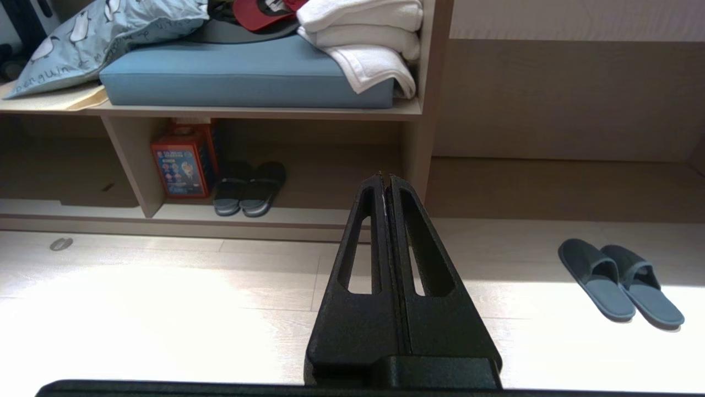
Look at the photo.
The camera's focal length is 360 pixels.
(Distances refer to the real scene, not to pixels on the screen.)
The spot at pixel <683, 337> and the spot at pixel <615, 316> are 149 millimetres apart.
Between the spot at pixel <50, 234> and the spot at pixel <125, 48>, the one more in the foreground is the spot at pixel <125, 48>.
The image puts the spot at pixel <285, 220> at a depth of 1102 millimetres.
